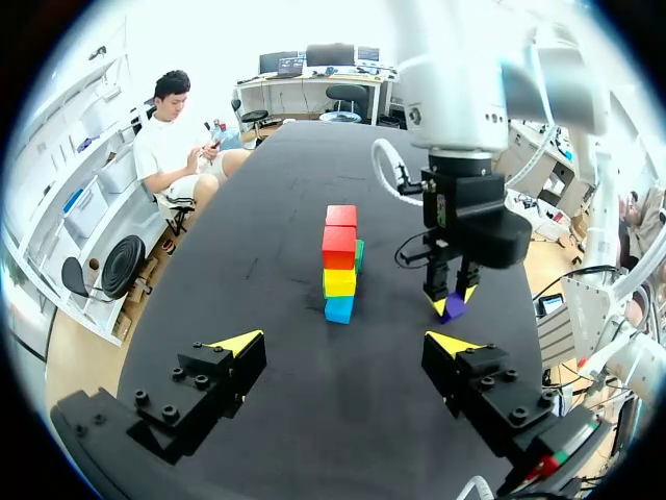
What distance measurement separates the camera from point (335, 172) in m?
0.479

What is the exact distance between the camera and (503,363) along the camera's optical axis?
57mm

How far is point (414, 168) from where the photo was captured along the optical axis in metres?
0.512

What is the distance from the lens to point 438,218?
188 millimetres

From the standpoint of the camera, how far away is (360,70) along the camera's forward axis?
6.609ft

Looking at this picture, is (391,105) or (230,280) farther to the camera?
(391,105)

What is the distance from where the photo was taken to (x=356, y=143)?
0.583 meters

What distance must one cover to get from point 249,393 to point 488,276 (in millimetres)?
407

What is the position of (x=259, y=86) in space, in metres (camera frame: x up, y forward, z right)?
(2.364, 2.249, -1.177)

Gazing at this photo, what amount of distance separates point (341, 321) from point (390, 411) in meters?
0.132

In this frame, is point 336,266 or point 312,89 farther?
point 312,89

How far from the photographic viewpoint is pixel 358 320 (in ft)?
0.912

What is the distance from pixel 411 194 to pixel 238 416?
12.21 inches

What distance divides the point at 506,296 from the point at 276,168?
0.562 metres

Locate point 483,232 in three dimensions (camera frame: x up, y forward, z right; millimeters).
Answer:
(16, 138, 104)

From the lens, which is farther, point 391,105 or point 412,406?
point 391,105

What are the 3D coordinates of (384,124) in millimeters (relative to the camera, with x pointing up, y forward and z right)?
(1490, 2159, 471)

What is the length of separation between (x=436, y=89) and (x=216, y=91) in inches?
101.04

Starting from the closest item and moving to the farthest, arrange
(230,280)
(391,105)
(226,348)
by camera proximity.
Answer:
(226,348) → (230,280) → (391,105)

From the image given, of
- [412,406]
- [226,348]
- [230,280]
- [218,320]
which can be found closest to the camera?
[226,348]

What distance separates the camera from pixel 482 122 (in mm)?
116

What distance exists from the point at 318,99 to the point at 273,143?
2.616 meters

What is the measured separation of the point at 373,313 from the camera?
28.5cm
